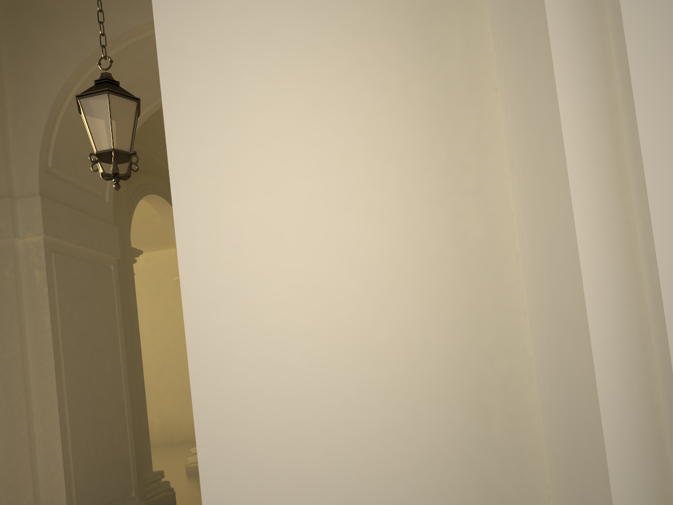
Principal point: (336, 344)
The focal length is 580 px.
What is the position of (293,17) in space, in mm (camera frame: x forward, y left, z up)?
(950, 71, 540)

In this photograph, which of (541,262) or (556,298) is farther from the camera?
(541,262)

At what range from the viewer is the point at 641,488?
50 cm

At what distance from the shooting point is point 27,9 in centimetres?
624

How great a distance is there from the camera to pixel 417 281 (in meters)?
0.90

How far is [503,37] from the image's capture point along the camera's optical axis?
77 cm

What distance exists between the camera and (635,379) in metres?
0.50

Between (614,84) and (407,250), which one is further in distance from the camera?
(407,250)

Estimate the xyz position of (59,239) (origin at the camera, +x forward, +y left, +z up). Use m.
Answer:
(6.34, 3.05, 1.15)

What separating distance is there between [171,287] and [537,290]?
20.1 meters

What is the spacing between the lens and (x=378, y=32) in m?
0.92

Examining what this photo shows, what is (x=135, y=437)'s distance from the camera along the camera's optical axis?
328 inches

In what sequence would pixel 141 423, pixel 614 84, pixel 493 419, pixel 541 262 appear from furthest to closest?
pixel 141 423 > pixel 493 419 > pixel 541 262 > pixel 614 84

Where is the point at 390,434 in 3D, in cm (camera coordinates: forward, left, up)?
(90, -8, -14)

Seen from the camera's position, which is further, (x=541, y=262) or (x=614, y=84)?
(x=541, y=262)

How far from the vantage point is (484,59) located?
0.89 metres

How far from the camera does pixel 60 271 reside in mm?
6339

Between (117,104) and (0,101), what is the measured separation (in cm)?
299

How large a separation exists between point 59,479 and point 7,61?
4.55 meters

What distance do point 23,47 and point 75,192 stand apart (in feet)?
5.12

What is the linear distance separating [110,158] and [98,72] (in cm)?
279

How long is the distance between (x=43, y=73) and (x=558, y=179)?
23.3 ft

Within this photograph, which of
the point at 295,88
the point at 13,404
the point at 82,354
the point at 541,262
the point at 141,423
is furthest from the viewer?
the point at 141,423
